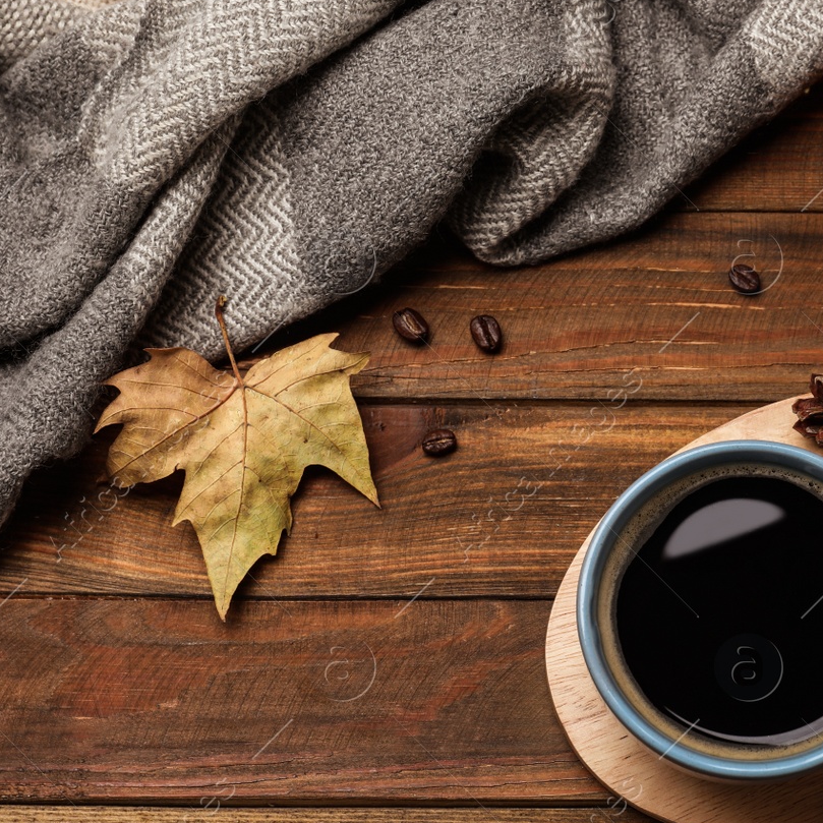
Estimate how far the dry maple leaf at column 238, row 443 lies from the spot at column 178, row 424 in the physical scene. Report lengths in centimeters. roughly 1.8 centimeters
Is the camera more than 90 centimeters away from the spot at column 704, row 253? no
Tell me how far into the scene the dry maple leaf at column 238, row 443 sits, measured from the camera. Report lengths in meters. roughly 0.445 meters
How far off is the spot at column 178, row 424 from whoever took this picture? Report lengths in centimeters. roughly 44.5 centimeters
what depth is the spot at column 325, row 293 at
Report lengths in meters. roughly 0.454 meters
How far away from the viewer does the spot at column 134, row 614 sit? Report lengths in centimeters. roughly 45.4 centimeters
